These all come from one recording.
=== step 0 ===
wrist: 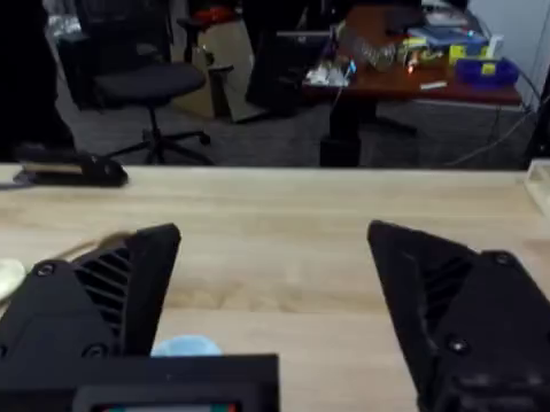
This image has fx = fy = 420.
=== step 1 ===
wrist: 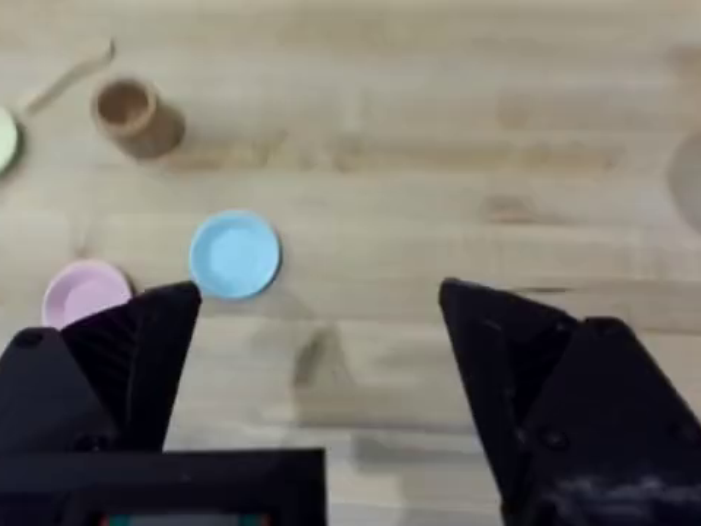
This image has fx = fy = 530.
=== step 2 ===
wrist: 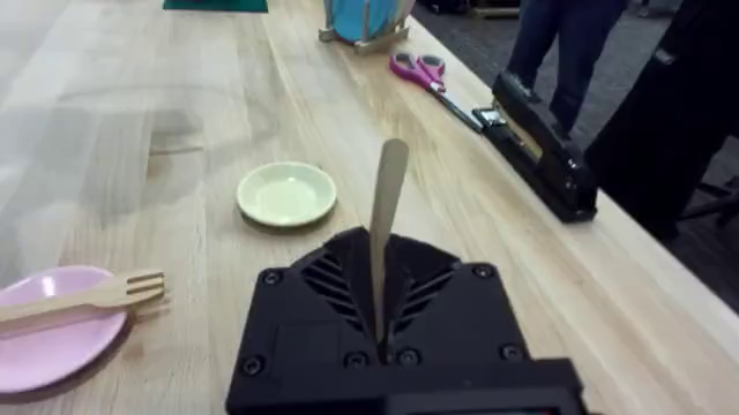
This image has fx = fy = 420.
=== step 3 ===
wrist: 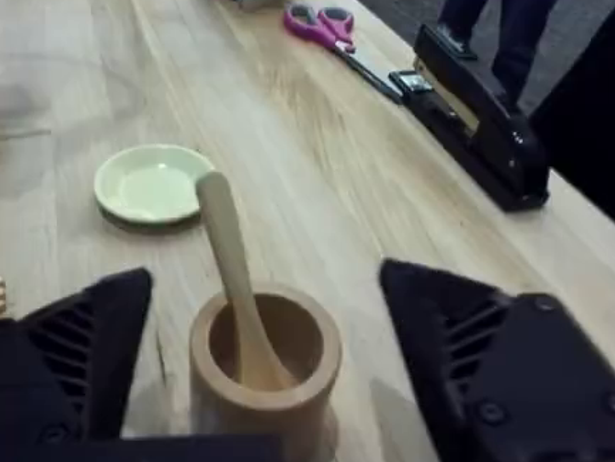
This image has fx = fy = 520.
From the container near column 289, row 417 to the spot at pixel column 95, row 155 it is 25.3 cm.
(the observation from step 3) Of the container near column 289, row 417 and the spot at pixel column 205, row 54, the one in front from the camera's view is the container near column 289, row 417.
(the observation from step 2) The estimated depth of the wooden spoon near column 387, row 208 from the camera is 17.7 cm.
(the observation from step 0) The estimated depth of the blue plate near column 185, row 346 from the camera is 41.4 cm.
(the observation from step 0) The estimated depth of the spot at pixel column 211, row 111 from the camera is 314.8 cm.
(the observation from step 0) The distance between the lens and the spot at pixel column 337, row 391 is 38.2 cm.
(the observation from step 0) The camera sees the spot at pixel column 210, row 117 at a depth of 317.8 cm.
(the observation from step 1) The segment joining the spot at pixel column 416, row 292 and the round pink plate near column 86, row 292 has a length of 28.7 cm.
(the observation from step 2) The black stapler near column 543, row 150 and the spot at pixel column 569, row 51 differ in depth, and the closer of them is the black stapler near column 543, row 150.
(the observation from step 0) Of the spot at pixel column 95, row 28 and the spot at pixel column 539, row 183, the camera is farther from the spot at pixel column 95, row 28.
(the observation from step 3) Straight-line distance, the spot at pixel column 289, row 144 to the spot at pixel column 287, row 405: 25.0 cm.
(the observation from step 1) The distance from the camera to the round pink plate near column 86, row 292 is 45.3 cm.
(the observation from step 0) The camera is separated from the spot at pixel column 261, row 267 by 51.5 cm.
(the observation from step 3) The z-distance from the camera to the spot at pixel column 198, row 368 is 18.4 cm.
